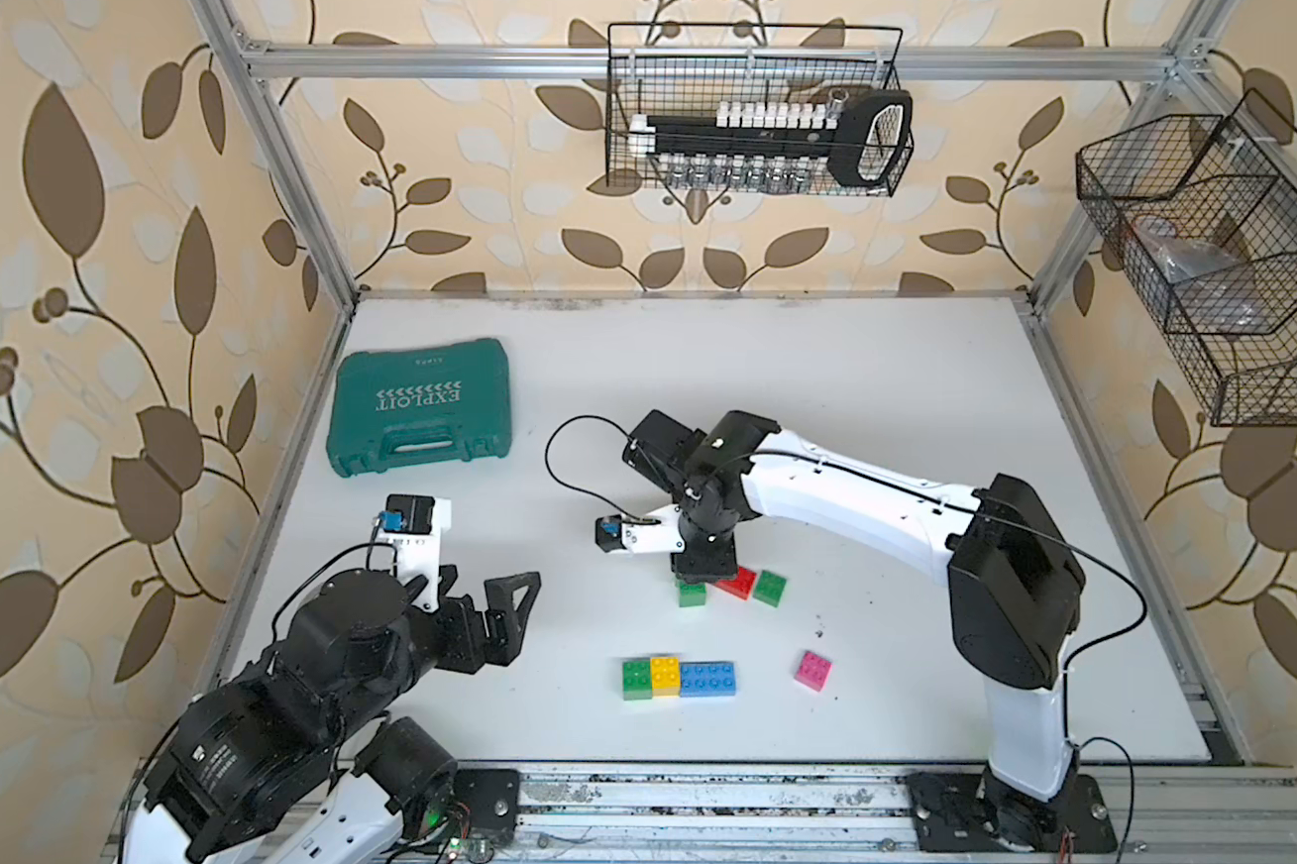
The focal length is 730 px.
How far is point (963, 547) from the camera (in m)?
0.490
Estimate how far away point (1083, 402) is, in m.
1.152
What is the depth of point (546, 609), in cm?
98.7
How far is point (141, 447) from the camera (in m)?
0.788
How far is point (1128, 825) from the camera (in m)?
0.725
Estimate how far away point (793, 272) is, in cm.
123.0
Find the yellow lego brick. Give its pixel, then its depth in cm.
(666, 670), 81.6 cm
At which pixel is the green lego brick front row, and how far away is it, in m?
(636, 675), 0.814 m
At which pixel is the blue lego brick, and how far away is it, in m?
(695, 678), 0.830 m
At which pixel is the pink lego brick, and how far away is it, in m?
(812, 671), 0.830 m
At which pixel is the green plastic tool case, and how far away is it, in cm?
(452, 402), 103.2 cm
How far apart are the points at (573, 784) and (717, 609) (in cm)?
25.2
